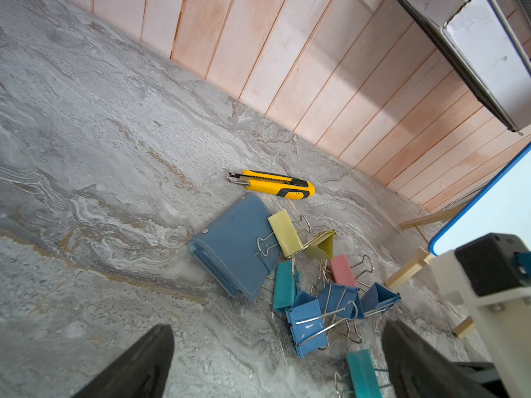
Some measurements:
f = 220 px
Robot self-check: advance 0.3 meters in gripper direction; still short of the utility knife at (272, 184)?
No
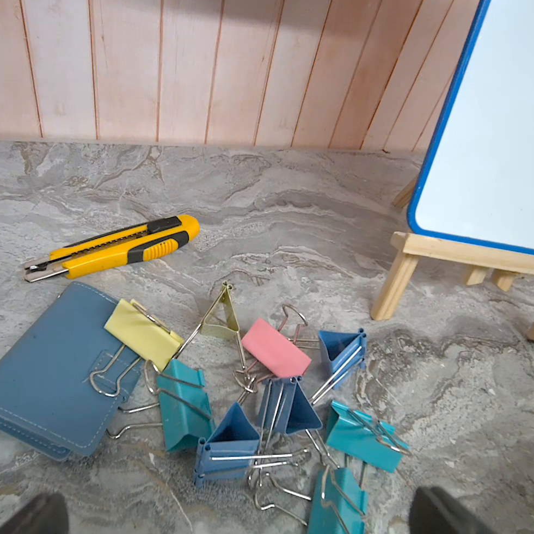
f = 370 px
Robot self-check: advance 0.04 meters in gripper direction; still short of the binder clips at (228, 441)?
Yes
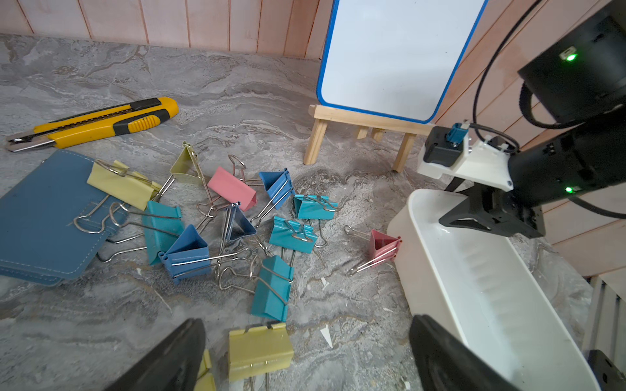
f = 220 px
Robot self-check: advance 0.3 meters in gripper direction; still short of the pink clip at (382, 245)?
No
